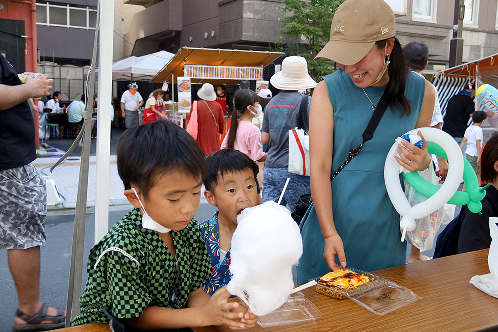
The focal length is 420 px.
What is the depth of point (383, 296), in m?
1.511
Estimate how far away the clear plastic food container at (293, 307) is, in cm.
138.6
